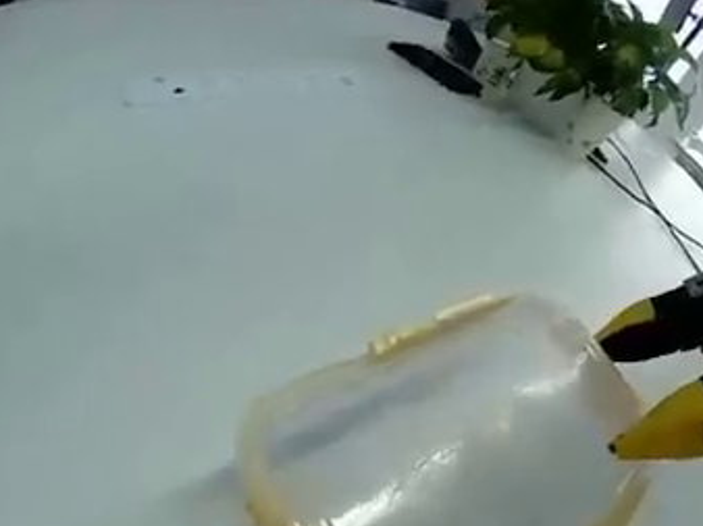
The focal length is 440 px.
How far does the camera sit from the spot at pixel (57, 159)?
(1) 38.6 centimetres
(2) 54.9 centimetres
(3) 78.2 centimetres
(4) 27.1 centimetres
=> 4
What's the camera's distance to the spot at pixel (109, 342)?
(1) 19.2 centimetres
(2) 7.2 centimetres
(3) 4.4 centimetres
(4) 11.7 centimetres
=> 1
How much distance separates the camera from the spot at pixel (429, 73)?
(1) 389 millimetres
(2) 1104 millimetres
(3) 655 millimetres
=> 3
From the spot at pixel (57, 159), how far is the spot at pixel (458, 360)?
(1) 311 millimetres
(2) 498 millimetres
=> 1
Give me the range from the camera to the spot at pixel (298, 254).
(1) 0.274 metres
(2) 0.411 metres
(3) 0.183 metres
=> 1
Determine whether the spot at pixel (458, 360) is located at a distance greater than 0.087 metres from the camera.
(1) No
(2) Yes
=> 2
